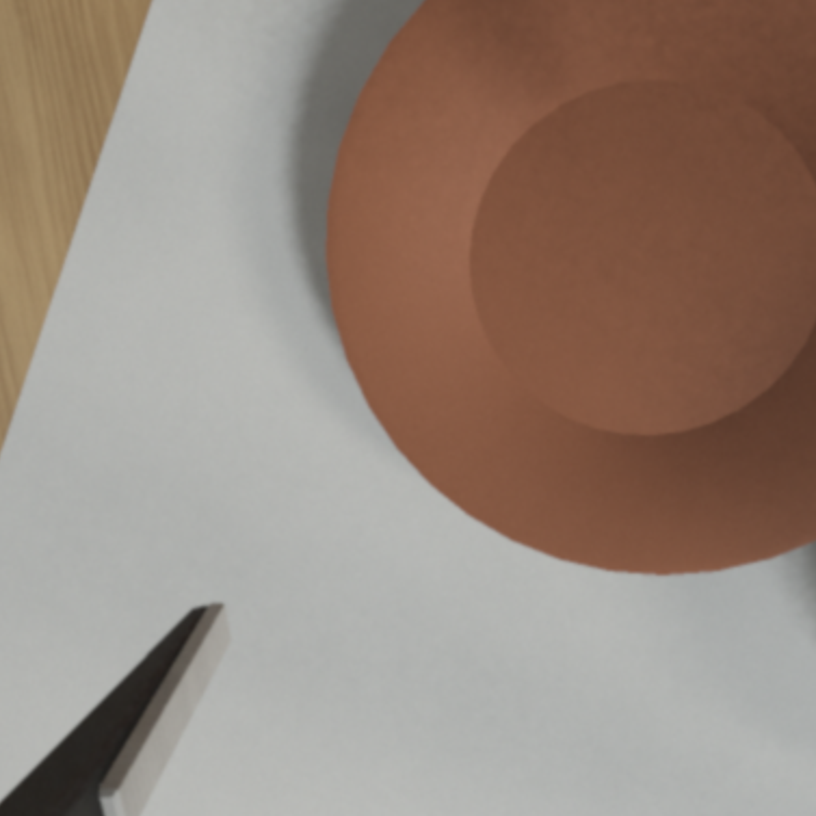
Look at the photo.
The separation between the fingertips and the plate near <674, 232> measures 9.9 centimetres.
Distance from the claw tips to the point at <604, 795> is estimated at 15.6 centimetres.
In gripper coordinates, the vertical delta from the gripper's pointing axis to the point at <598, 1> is 8.9 centimetres up.
